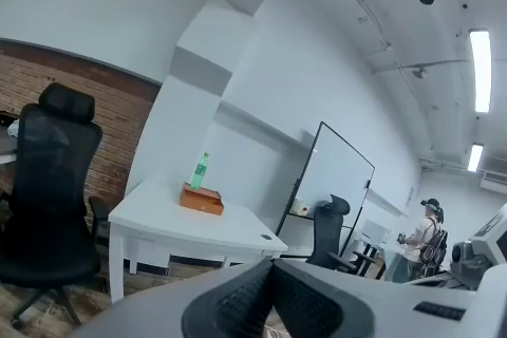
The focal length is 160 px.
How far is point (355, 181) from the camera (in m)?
1.759
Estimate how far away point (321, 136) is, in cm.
136.9
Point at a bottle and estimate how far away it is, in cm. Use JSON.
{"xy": [201, 168], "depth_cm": 93.6}
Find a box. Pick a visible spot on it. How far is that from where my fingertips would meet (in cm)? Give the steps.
Where the fingertips would meet: at (278, 257), depth ≈ 11.0 cm
Box: at (199, 203), depth ≈ 81.1 cm
Forward = object depth - fingertip depth = 81.1 - 11.0 = 70.1 cm
Right of the fingertips ≈ -37.3 cm
Down from the fingertips ≈ 4.8 cm
Straight-line distance = √(forward² + right² + down²) = √(70.1² + (-37.3)² + 4.8²) = 79.6 cm
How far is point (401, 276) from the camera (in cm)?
160.3
